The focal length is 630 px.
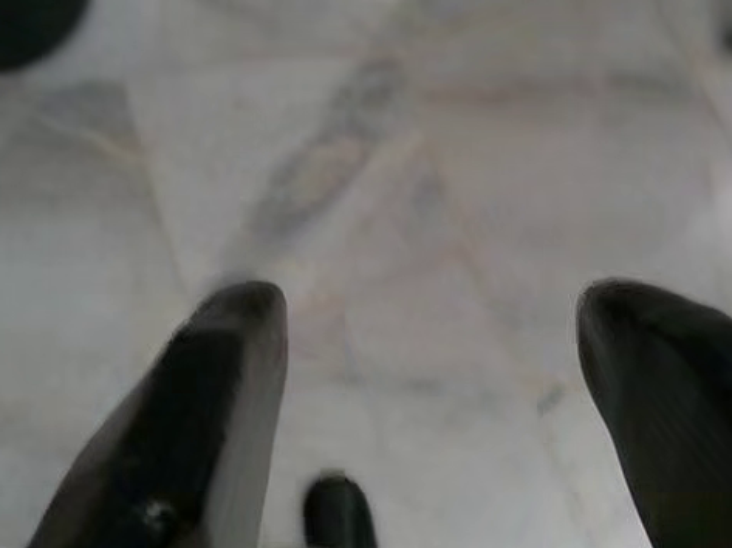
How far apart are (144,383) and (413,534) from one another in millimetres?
637

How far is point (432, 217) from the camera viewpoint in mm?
710

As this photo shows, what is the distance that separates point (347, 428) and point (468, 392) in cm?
13.3

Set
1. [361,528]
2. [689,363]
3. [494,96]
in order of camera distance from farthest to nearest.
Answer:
1. [494,96]
2. [361,528]
3. [689,363]

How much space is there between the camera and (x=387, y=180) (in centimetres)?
72.2

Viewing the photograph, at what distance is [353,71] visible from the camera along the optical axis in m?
0.764

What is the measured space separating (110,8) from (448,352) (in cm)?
62.6

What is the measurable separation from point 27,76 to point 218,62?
268 mm

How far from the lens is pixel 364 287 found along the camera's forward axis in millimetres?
696

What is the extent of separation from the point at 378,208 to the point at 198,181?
221 mm

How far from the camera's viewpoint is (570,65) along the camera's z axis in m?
0.789

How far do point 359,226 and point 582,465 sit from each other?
34.5 cm

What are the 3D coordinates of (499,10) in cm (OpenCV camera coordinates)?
(17.1, -34.1, 80.3)

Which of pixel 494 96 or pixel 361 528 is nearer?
pixel 361 528

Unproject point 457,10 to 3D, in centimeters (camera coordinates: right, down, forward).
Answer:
(11.6, -33.9, 79.7)

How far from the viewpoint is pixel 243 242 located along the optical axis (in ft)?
2.355

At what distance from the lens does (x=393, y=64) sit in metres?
0.768

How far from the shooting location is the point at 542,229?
2.315 ft

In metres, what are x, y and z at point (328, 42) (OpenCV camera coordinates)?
(-0.047, -0.291, 0.776)

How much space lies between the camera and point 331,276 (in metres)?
0.700

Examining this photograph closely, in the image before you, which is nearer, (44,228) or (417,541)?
(417,541)

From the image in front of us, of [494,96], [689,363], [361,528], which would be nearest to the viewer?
[689,363]
